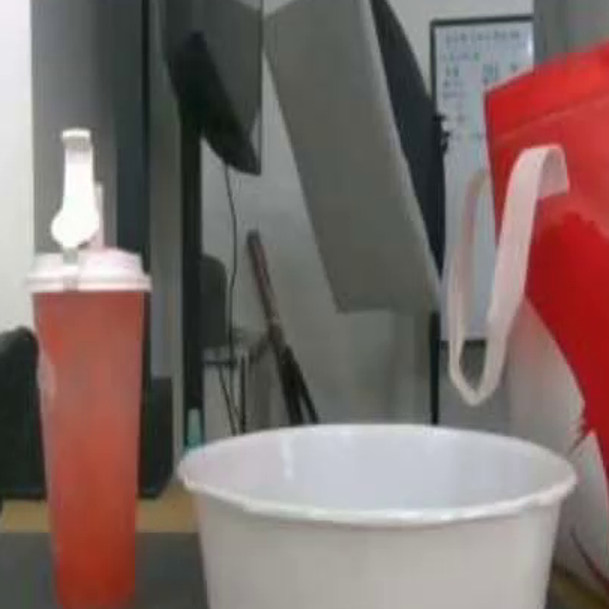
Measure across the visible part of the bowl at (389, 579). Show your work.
Physical span ≈ 17.3 cm
Endpoints: (204, 579), (548, 579)
Apparent span = 548 - 204 = 344 px
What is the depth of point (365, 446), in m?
0.53
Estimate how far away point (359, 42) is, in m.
1.74
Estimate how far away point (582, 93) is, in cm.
40.8
